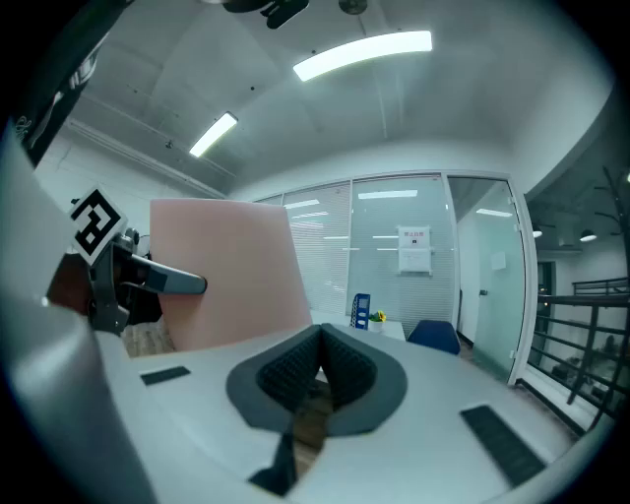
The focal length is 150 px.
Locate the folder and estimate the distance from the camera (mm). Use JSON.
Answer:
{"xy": [231, 286], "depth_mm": 187}

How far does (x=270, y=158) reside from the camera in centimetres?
263.5

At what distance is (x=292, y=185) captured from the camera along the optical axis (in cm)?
219.2

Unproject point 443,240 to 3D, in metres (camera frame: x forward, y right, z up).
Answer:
(1.233, 1.229, 0.106)

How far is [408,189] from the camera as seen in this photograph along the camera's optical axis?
1.471 meters

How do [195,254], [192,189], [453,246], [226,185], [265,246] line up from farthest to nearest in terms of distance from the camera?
1. [226,185]
2. [192,189]
3. [453,246]
4. [265,246]
5. [195,254]

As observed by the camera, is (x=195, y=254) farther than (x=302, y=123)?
No

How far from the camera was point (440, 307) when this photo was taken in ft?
3.723

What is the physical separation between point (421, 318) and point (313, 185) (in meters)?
2.058

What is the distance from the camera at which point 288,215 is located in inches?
82.71

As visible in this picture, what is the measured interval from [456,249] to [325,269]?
1.397m

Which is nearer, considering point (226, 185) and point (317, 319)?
point (317, 319)

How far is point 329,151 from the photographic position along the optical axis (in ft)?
6.694

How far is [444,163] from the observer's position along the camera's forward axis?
1306 mm

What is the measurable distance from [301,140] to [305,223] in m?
1.759

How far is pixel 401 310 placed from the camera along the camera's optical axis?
1.288 metres

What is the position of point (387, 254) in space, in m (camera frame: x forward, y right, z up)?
(1.449, 0.688, -0.033)

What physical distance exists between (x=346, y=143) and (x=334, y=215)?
4.012 ft
